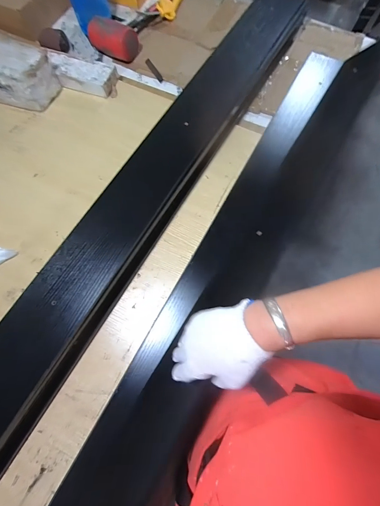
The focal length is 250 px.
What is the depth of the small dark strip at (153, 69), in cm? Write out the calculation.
Edges: (145, 59), (162, 82)
Actual size ≈ 8.1 cm
Size in pixels = √((162 - 145)² + (82 - 59)²) = 29 px
Depth = focal length × actual size / size in pixels = 250 × 8.1 / 29 = 69.8 cm
